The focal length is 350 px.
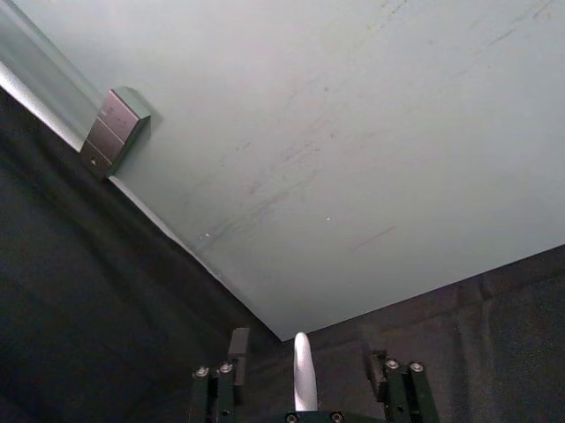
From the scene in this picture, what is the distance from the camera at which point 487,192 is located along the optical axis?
0.622 m

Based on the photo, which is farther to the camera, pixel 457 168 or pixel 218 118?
pixel 218 118

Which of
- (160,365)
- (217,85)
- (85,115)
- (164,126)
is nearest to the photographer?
(217,85)

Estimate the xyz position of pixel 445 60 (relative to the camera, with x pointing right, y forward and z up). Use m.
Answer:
(0.257, 0.543, 0.240)

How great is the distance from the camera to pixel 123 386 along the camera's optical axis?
0.878 metres

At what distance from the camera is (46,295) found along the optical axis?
2.745ft

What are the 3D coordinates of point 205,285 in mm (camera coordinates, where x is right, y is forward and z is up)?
(-215, 976, -208)

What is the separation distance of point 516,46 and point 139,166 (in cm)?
82.6

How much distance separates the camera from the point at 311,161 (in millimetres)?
718

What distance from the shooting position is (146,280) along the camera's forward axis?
95.5 centimetres

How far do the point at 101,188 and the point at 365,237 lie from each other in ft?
2.299

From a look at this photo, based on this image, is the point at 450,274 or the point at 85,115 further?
the point at 85,115

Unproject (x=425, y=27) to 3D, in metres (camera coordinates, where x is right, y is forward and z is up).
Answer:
(0.221, 0.530, 0.284)

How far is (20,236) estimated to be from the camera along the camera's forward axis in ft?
2.744

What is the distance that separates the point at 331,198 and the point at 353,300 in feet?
0.963

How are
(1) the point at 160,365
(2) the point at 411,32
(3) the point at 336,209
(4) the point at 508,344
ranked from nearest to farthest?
(4) the point at 508,344
(2) the point at 411,32
(3) the point at 336,209
(1) the point at 160,365

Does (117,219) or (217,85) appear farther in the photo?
(117,219)

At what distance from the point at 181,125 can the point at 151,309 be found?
1.673 ft

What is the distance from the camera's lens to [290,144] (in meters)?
0.716

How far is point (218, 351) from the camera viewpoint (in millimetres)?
1004

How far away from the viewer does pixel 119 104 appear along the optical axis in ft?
2.518

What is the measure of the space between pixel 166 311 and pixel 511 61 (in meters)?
0.948

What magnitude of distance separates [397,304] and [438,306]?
5.4 cm
